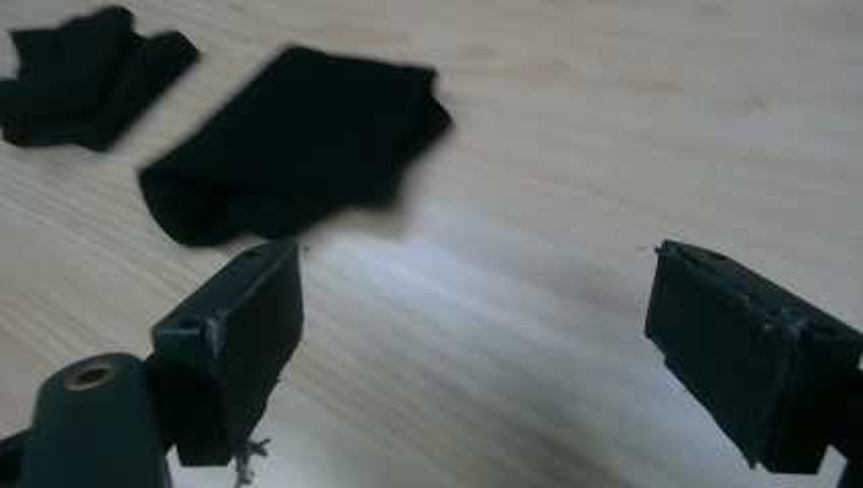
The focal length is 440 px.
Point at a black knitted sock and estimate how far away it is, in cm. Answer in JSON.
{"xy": [306, 147], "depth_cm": 18.4}
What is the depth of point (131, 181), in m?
0.21
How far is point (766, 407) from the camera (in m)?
0.07
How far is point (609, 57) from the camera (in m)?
0.21
